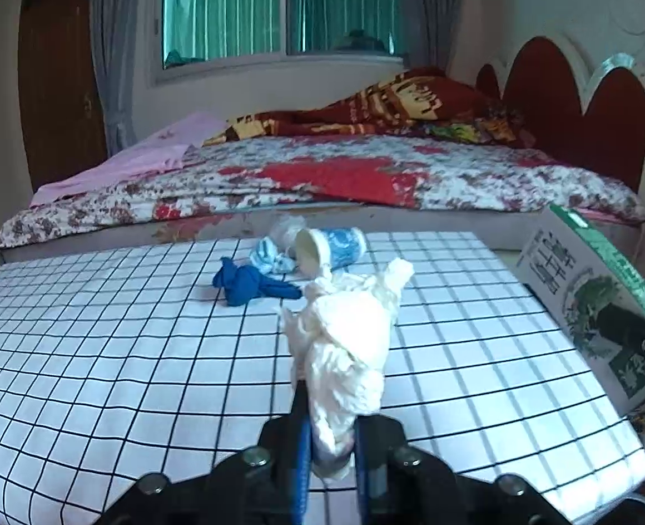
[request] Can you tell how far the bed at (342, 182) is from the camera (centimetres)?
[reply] The camera is 67.8 cm from the bed at (342, 182).
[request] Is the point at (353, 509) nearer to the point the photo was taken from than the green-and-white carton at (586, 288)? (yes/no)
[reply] no
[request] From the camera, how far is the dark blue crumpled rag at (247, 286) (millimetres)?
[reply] I'd estimate 421 mm.
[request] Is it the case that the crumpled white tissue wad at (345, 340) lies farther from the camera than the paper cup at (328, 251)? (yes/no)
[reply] no
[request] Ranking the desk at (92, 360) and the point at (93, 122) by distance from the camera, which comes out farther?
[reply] Farther: the point at (93, 122)
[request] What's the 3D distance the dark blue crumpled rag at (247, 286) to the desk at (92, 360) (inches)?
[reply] approx 8.8 in
